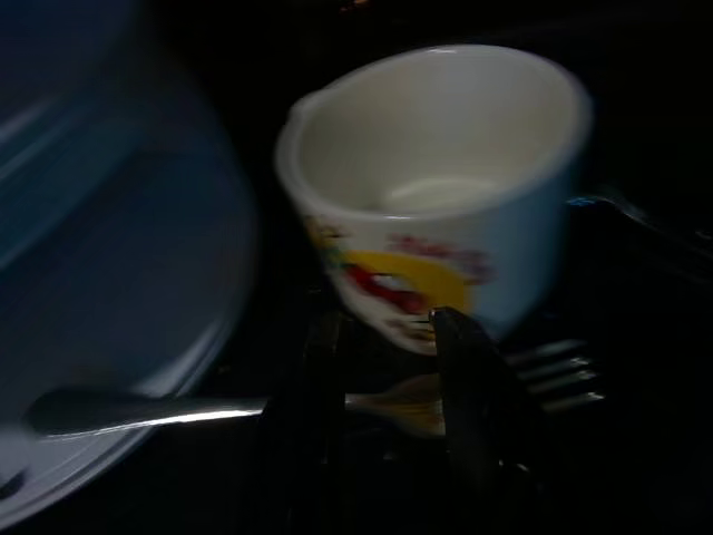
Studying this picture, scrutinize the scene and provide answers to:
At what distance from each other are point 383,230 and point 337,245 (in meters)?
0.020

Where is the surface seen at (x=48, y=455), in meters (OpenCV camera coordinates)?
(-0.112, 0.068, 0.162)

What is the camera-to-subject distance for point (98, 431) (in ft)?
0.533

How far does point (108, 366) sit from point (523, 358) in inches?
5.87

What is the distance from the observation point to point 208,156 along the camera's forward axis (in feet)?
0.669

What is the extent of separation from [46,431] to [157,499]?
0.154ft

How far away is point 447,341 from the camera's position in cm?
9.7

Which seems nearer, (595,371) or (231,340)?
(595,371)

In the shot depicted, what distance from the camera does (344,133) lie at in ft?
0.503

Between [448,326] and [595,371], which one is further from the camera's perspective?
[595,371]

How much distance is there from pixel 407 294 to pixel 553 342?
5.7 cm

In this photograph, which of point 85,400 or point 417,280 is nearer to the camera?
point 417,280

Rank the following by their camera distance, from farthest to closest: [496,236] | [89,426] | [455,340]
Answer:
[89,426]
[496,236]
[455,340]

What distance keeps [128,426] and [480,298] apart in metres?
0.132

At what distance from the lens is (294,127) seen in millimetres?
150

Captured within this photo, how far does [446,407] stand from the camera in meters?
0.093

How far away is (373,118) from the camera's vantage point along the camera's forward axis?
15.3 centimetres

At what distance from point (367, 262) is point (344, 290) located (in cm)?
2.3

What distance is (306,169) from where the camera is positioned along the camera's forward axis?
14.7cm

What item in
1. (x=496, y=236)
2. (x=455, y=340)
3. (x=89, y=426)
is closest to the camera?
(x=455, y=340)

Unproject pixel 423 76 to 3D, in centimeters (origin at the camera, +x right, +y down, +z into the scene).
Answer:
(2.1, -6.0, 14.4)

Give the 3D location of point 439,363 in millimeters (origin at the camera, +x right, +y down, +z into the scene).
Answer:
(18, 22, 102)

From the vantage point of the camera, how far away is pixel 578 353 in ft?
0.485
